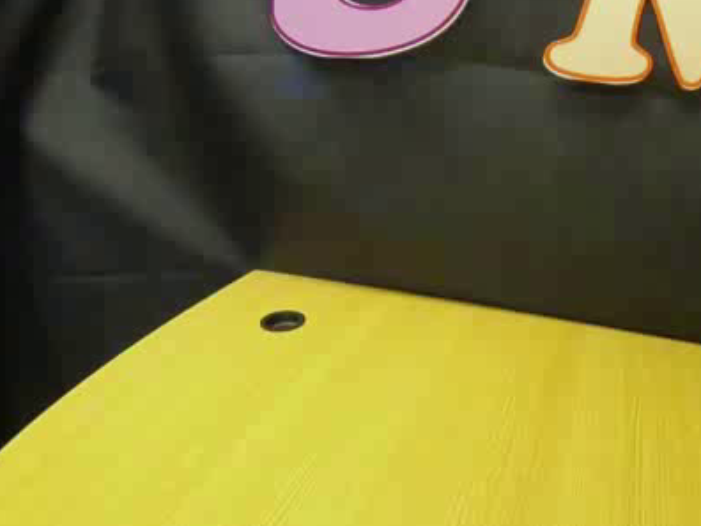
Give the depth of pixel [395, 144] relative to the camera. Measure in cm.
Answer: The camera is 67 cm from pixel [395, 144].
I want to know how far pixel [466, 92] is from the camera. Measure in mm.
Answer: 622 mm, roughly.
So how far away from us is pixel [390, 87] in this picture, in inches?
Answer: It's 26 in away.
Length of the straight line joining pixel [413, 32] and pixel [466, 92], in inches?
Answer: Around 4 in.
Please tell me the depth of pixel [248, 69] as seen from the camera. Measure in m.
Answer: 0.71 m.
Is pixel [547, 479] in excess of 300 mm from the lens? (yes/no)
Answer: yes
